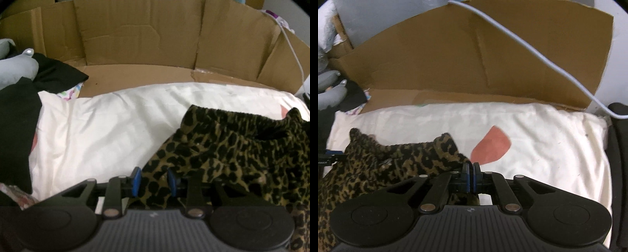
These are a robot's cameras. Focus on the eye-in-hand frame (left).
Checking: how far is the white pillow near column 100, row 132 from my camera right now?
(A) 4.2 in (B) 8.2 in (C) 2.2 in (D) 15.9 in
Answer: B
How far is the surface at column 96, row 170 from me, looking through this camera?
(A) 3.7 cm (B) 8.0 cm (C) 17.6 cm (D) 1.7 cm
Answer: C
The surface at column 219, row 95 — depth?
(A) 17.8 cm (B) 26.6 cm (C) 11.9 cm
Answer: B
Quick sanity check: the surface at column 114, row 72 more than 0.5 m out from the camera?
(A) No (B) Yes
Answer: A
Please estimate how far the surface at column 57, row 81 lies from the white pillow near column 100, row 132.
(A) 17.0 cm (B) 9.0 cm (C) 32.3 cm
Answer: A
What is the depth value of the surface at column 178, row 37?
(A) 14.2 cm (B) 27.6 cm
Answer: B
